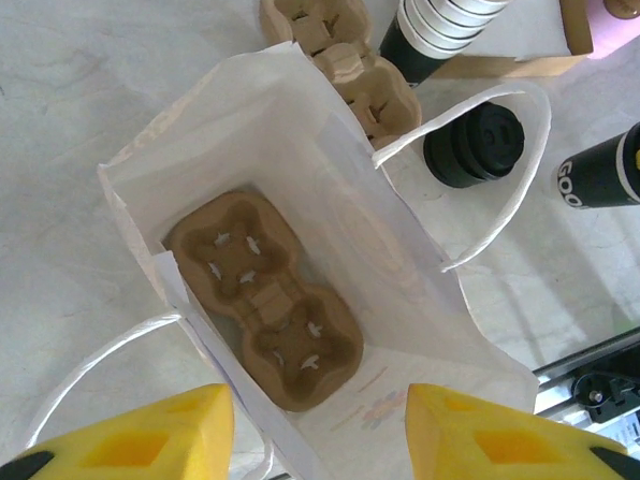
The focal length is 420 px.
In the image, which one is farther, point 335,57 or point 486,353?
point 335,57

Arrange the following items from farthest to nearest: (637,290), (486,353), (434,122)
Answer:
(637,290) > (486,353) > (434,122)

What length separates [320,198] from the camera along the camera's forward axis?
1.008ft

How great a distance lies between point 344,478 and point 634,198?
39.6 cm

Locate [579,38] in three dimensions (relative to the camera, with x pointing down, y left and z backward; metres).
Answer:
(-0.266, -0.342, -0.558)

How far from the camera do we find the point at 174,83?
457mm

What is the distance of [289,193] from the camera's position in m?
0.36

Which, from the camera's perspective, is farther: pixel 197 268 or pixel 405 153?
pixel 405 153

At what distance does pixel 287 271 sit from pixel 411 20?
271mm

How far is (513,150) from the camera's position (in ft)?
1.56

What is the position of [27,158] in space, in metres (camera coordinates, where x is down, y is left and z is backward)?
(-0.080, 0.287, -0.407)

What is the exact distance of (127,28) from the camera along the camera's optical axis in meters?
0.45

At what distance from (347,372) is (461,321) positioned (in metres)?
0.20

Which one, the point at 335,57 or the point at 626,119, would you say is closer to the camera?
the point at 335,57

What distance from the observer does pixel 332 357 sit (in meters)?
0.43

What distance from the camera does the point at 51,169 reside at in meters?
0.41

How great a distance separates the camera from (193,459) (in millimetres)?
65

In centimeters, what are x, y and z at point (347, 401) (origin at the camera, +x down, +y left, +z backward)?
(14.1, -2.4, -36.7)

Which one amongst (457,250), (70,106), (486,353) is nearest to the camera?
(486,353)

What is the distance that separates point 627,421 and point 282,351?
46.1 cm

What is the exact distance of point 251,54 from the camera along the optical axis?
0.643ft

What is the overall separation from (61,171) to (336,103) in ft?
1.09

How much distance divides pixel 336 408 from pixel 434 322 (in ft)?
0.46
